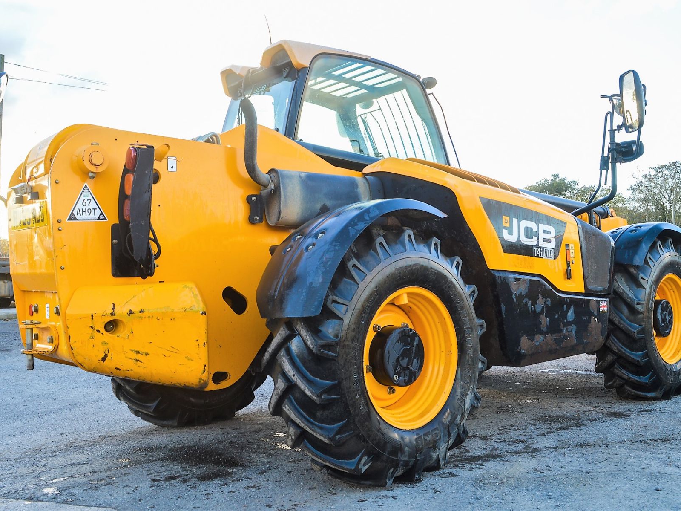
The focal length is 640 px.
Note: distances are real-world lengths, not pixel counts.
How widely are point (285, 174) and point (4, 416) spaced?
3360mm

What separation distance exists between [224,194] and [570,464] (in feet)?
7.45

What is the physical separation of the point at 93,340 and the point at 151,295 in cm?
31

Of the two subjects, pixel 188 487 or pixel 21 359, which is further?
pixel 21 359

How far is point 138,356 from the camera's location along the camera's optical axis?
290cm

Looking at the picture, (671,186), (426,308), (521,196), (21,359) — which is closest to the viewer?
(426,308)

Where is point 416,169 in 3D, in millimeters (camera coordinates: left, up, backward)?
(-445, 505, -3728)

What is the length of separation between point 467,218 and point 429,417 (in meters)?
1.17

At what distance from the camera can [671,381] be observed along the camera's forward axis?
5.02 metres

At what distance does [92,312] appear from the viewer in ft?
9.21

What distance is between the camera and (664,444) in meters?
3.67

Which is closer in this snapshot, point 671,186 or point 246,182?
point 246,182

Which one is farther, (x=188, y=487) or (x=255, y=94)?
(x=255, y=94)

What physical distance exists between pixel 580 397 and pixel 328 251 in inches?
134

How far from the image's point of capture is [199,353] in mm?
2966

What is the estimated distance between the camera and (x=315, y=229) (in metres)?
3.03

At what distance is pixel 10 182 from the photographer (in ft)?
11.0

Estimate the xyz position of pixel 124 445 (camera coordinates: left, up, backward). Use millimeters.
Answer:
(1356, -1188, -3996)

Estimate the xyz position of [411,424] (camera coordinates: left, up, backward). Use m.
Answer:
(-0.35, -0.84, -3.15)

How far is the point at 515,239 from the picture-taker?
393cm

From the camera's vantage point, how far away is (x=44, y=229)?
2.90 metres

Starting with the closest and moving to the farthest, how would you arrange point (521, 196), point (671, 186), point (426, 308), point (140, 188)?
point (140, 188) < point (426, 308) < point (521, 196) < point (671, 186)

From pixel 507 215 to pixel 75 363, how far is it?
258 cm
